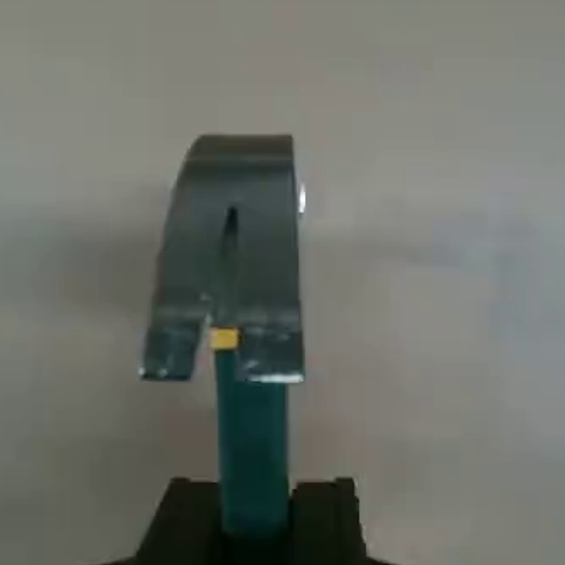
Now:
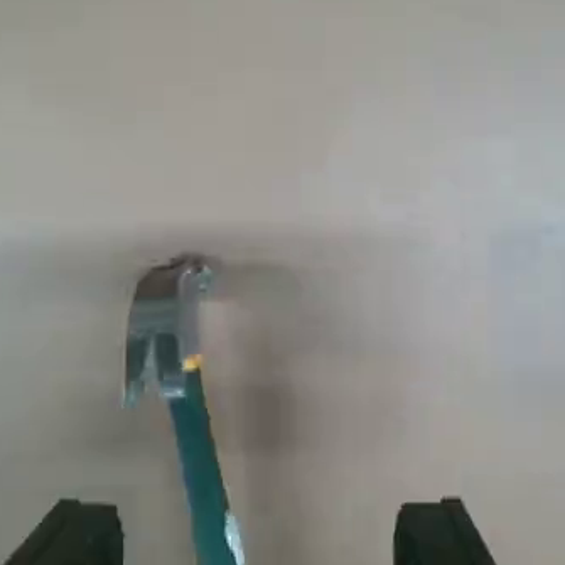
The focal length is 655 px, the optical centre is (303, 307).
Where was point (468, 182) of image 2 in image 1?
out of view
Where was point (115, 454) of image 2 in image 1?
[66, 509]
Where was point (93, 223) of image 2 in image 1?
[78, 183]
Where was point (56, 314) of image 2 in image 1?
[9, 304]
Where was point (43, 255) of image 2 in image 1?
[1, 219]
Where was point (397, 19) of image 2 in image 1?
out of view
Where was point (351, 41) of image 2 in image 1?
out of view
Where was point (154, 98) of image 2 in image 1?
[186, 19]
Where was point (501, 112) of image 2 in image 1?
out of view
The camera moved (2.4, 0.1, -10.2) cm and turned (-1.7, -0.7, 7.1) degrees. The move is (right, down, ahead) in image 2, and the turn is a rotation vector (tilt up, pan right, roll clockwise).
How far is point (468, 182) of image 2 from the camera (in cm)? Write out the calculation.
In image 1: out of view, so can't triangulate
Depth ≈ 33.9 cm
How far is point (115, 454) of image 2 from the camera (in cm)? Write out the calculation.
In image 1: (66, 509)
Lens distortion: small
Corrected for the turn = (66, 509) rotated by (1.7, 0.7, -7.1) degrees = (102, 514)
Parallax in y = 514 - 454 = 60 px
Pixels from centre = 514 - 307 = 207 px
Depth = (focal length * move down - pixels from centre * move ahead) / parallax = (655 * 0.1 - 207 * (-10.2)) / 60 = (65.5 - (-2111.4)) / 60 = 2176.9 / 60 = 36.3 cm
